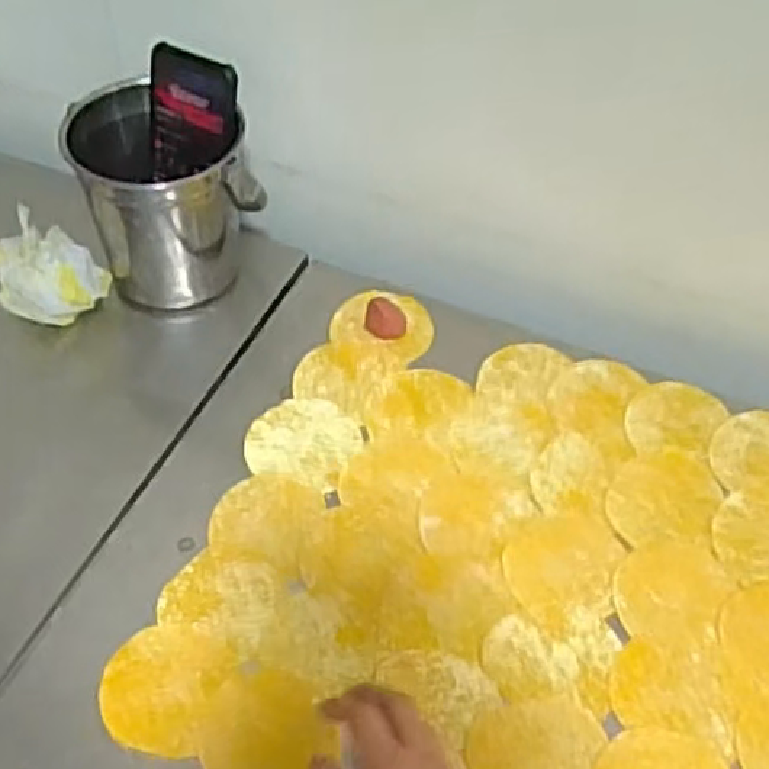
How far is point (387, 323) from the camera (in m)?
0.765
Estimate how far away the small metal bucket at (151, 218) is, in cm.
77.8
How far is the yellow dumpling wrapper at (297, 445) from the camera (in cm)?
71.3
